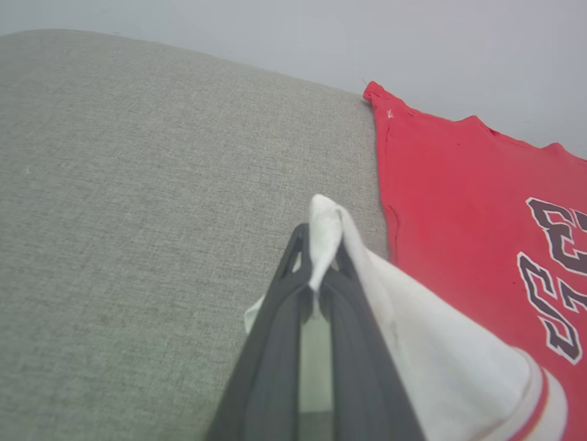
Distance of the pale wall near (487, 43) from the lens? The camera is 17.2in from the pale wall near (487, 43).
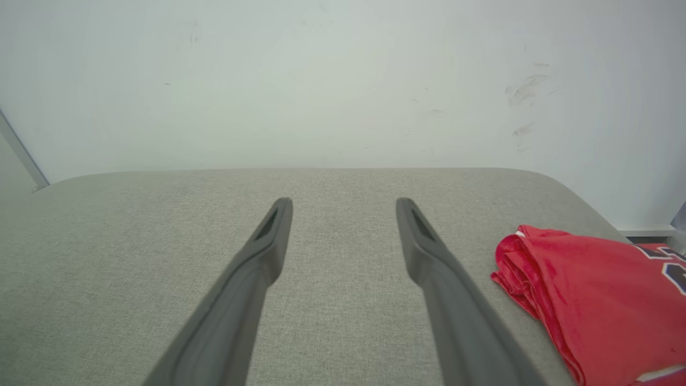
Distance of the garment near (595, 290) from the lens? The camera is 8.9in from the garment near (595, 290).
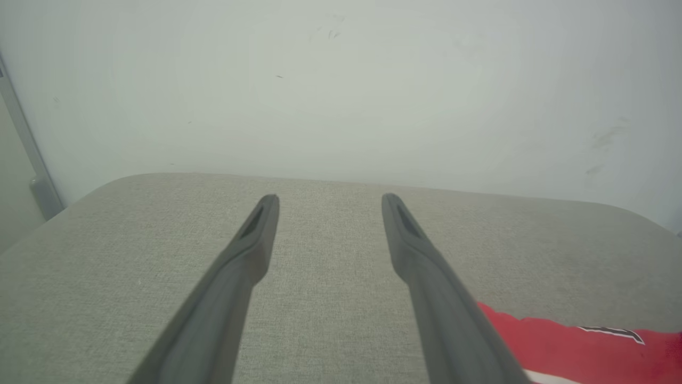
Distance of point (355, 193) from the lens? The camera is 18.5in from point (355, 193).
